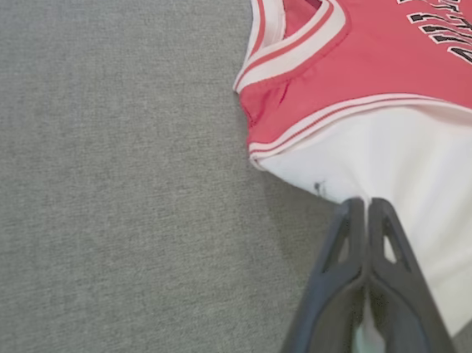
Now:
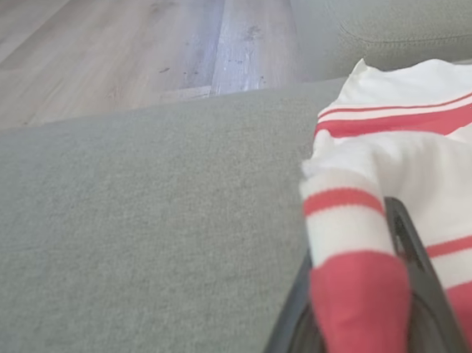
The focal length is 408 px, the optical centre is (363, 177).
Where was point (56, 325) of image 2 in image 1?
[37, 100]
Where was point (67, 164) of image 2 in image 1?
out of view
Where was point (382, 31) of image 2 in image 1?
out of view
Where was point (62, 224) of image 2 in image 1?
[10, 17]
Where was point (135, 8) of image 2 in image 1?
out of view
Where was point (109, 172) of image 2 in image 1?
out of view
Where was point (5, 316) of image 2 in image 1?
out of view
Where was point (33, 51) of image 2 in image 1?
out of view
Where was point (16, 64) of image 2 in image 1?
out of view
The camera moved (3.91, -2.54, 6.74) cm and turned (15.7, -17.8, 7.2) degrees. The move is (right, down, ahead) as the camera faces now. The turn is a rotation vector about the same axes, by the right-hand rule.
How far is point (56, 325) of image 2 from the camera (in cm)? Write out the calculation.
Same point in image 1: (37, 100)
Lens distortion: too large to triangulate
Depth ≈ 17.1 cm
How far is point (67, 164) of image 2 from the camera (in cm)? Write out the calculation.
Same point in image 1: out of view, so can't triangulate
Depth ≈ 27.0 cm
